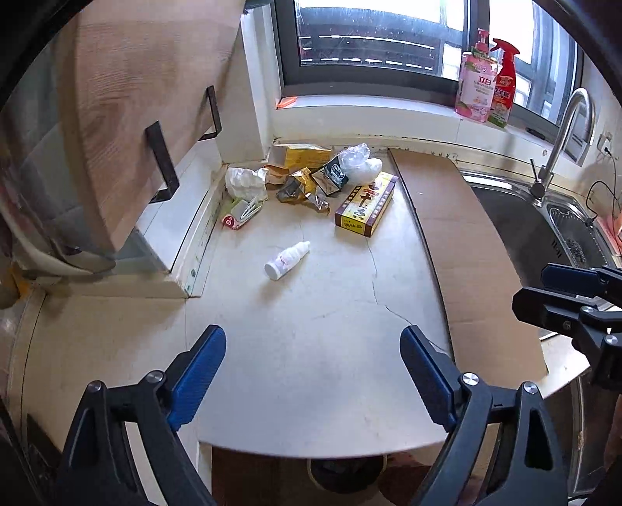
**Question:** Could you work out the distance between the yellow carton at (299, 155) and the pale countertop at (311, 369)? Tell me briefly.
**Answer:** 34.0 centimetres

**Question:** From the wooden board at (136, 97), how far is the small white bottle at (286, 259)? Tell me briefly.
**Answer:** Straight line: 24.3 centimetres.

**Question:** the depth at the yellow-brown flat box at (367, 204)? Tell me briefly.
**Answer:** Roughly 34.8 centimetres.

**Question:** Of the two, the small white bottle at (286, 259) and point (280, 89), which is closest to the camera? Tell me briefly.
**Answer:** Should be the small white bottle at (286, 259).

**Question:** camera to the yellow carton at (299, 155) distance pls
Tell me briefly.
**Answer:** 39.3 centimetres or so.

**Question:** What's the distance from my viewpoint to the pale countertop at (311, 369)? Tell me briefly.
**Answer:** Maybe 23.7 centimetres.

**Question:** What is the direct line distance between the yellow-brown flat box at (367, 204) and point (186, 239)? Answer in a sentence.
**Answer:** It comes to 27.2 centimetres.

